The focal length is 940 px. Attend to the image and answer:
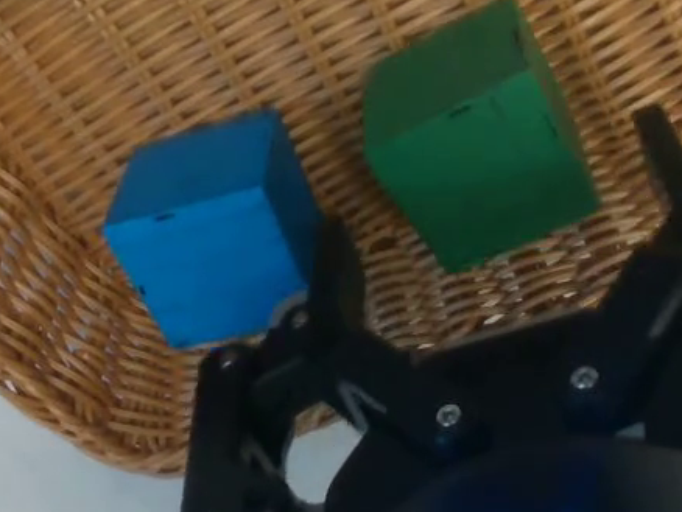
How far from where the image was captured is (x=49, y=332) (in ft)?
1.09

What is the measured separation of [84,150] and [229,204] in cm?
7.7

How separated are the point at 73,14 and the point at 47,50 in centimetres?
1.5

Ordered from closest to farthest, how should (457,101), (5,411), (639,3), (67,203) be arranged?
(457,101) < (639,3) < (67,203) < (5,411)

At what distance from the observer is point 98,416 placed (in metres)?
0.34

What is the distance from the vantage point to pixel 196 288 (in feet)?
0.94

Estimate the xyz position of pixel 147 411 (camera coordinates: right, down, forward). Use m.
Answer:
(-0.072, 0.058, 0.350)

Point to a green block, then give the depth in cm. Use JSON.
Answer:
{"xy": [478, 136], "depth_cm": 25.9}

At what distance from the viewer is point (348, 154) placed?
0.32 metres

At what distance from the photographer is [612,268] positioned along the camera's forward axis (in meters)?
0.29

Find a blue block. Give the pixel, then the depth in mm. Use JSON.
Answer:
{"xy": [217, 229], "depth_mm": 275}

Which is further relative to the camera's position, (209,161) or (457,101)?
(209,161)

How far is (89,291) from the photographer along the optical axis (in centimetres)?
34.7

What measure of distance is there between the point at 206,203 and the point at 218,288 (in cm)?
2.9

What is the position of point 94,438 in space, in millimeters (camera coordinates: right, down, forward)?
(-87, 65, 336)

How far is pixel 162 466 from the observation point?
34.3cm

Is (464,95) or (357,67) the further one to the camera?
(357,67)

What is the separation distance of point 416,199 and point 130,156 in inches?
4.19

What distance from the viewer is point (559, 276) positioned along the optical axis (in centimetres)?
30.0

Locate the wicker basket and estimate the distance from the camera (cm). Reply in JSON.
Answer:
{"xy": [31, 156], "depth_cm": 32.5}
